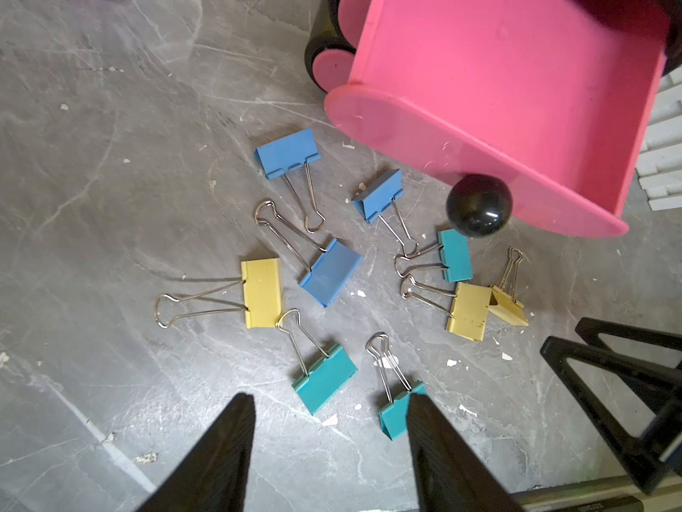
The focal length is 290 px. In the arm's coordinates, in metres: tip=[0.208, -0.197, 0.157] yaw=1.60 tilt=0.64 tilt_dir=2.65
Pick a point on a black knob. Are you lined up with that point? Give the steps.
Black knob: pixel (478, 203)
Spot straight below the gripper: (263, 327)
Offset right in the image ~ 0.080 m
Offset up in the image ~ 0.073 m
Image right, in the arm's axes = (cos(yaw), sin(yaw)) = (cos(1.60), sin(1.60)) = (-0.029, 1.000)
Image up, in the arm's axes = (-sin(yaw), cos(yaw)) = (-1.000, -0.029)
Move = offset right * image right + offset up * image up = 0.080 * (-0.029, 1.000) + 0.073 * (-1.000, -0.029) = (-0.075, 0.078) m
Goal = tip + move = (0.208, -0.197) + (-0.075, 0.078) = (0.133, -0.119) m
Length of the move = sqrt((-0.075)**2 + 0.078**2) = 0.108 m
Lined up (within 0.02 m)? 0.108 >= 0.02, so no
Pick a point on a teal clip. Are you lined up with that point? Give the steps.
Teal clip: pixel (395, 416)
Spot straight below the gripper: (263, 327)
Offset right in the image ~ 0.117 m
Offset up in the image ~ -0.079 m
Image right, in the arm's axes = (cos(yaw), sin(yaw)) = (cos(1.60), sin(1.60)) = (-0.029, 1.000)
Image up, in the arm's axes = (-sin(yaw), cos(yaw)) = (-1.000, -0.029)
Move = offset right * image right + offset up * image up = 0.117 * (-0.029, 1.000) + (-0.079) * (-1.000, -0.029) = (0.076, 0.119) m
Goal = tip + move = (0.208, -0.197) + (0.076, 0.119) = (0.284, -0.078) m
Length of the move = sqrt(0.076**2 + 0.119**2) = 0.141 m
Lined up (within 0.02 m)? 0.141 >= 0.02, so no
